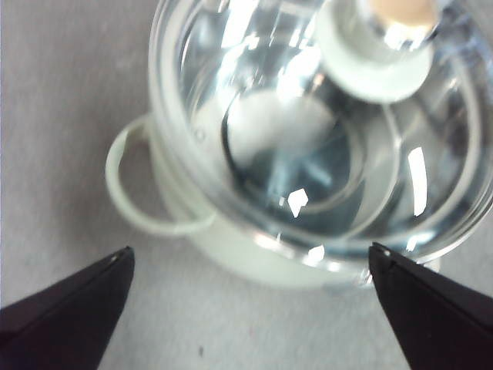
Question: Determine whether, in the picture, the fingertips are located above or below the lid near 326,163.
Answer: below

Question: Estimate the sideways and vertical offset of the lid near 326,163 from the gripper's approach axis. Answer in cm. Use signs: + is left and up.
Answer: [-7.4, -3.1]

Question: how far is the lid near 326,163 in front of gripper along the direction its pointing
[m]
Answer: 0.221

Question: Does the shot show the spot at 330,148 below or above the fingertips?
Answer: above

